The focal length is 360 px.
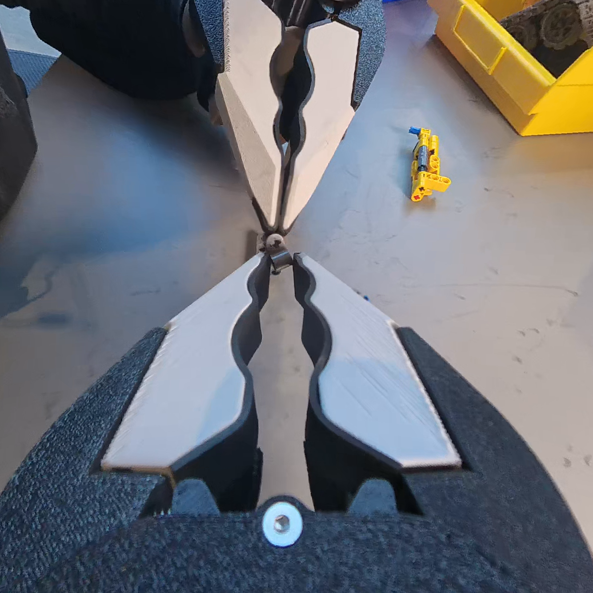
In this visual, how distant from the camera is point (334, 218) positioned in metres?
0.250

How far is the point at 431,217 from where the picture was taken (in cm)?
26.4

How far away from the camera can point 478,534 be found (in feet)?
0.182

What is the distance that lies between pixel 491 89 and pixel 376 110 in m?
0.122

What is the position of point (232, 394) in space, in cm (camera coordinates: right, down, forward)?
(-1.4, 2.1, 7.6)

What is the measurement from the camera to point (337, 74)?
158 millimetres

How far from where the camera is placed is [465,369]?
206mm

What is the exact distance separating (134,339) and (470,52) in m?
0.395

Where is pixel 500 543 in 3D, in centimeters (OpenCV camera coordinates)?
(3.0, 3.7, 5.4)

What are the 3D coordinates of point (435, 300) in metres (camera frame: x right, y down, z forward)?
(0.087, 0.002, 0.227)

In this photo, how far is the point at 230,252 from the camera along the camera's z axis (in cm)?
22.3

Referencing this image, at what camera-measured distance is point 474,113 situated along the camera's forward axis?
1.125ft

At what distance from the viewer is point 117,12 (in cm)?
25.6

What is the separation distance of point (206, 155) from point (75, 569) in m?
0.262

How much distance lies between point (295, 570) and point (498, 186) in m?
0.320

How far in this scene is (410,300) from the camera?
224 millimetres

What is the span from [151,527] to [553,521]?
2.40 inches
